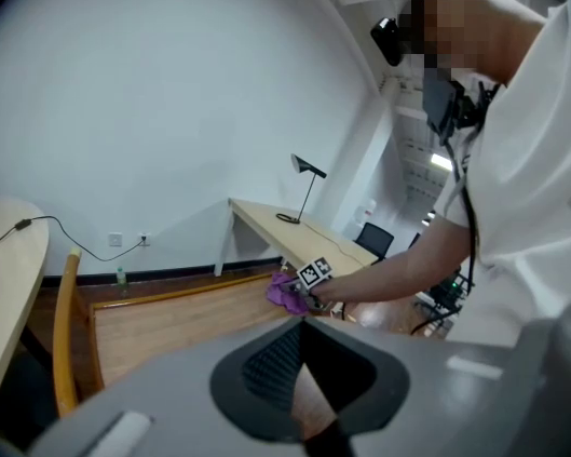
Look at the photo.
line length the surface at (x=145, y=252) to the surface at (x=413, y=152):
195 inches
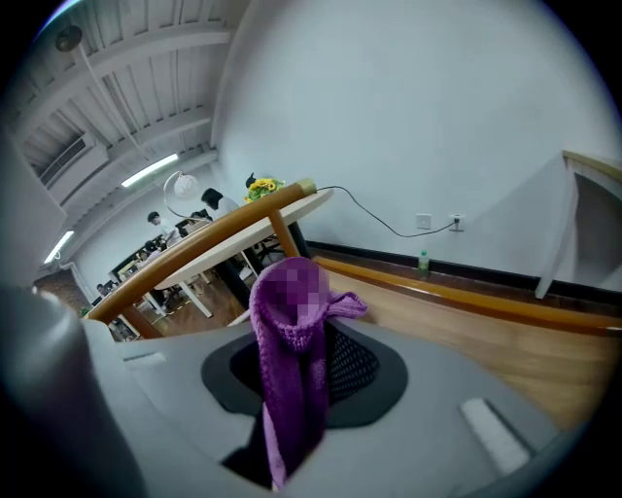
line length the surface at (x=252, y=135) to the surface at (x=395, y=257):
80 inches
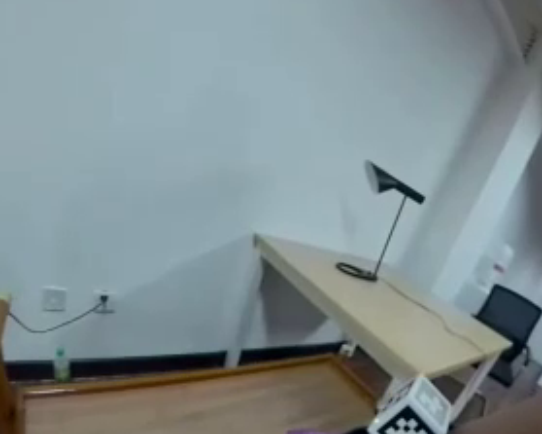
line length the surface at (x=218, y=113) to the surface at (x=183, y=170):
9 inches
